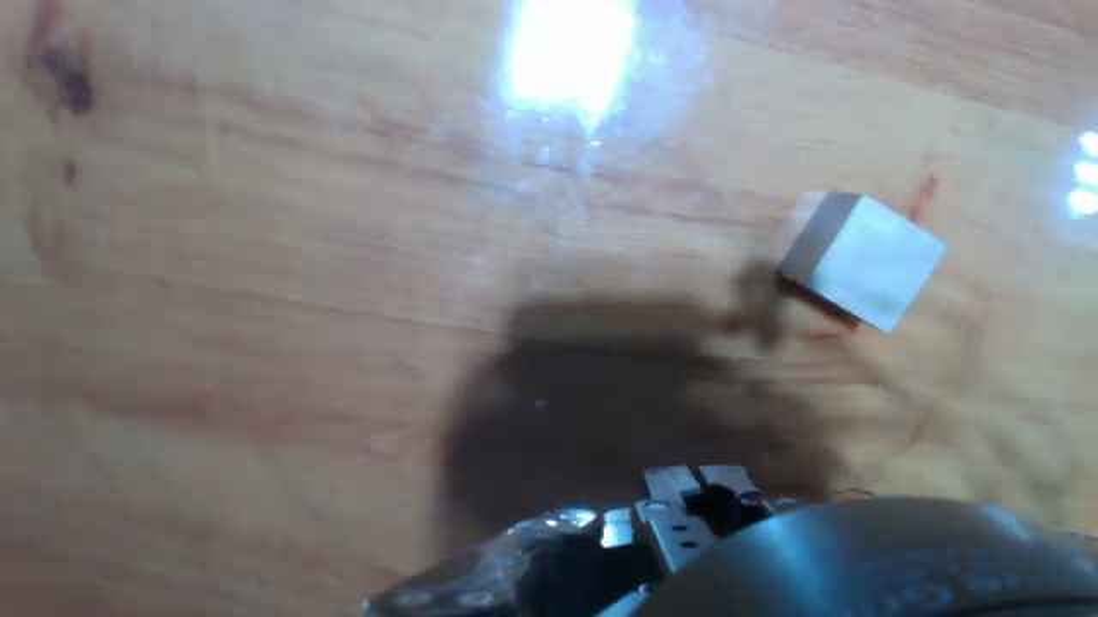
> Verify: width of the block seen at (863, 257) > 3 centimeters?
Yes
